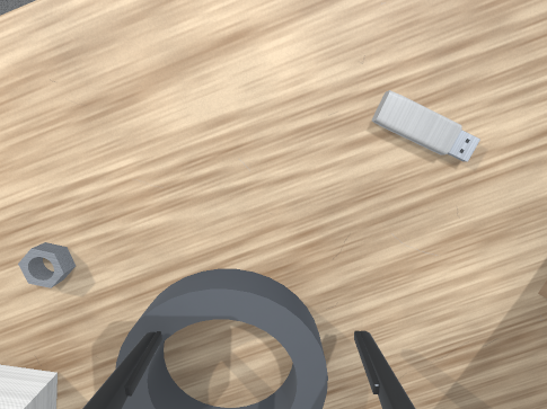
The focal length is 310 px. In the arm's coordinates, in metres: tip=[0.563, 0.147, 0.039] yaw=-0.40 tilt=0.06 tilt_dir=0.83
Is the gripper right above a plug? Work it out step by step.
Plug: pixel (424, 126)
Going straight down, the gripper lands at: (260, 305)
Gap right in the picture ≈ 0.079 m
Gap up in the picture ≈ 0.098 m
Picture right, in the arm's axes = (cos(yaw), sin(yaw)) = (cos(-0.40), sin(-0.40)) = (0.921, -0.389)
Picture up, in the arm's axes = (-sin(yaw), cos(yaw)) = (0.389, 0.921)
Move = gap right × picture right + gap up × picture up = 0.079 × (0.921, -0.389) + 0.098 × (0.389, 0.921) = (0.111, 0.060) m
Target = tip + move = (0.563, 0.147) + (0.111, 0.060) = (0.674, 0.207) m
Length of the move = √(0.111² + 0.060²) = 0.126 m
Lined up (within 0.02 m)? 0.126 ≥ 0.02, so no
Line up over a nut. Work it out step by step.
Nut: pixel (38, 268)
Going straight down, the gripper lands at: (260, 305)
Gap right in the picture ≈ -0.114 m
Gap up in the picture ≈ 0.027 m
Picture right, in the arm's axes = (cos(yaw), sin(yaw)) = (cos(-0.40), sin(-0.40)) = (0.921, -0.389)
Picture up, in the arm's axes = (-sin(yaw), cos(yaw)) = (0.389, 0.921)
Move = gap right × picture right + gap up × picture up = -0.114 × (0.921, -0.389) + 0.027 × (0.389, 0.921) = (-0.094, 0.069) m
Target = tip + move = (0.563, 0.147) + (-0.094, 0.069) = (0.469, 0.216) m
Length of the move = √((-0.094)² + 0.069²) = 0.117 m
Lined up before the move (within 0.02 m)? 0.117 ≥ 0.02, so no
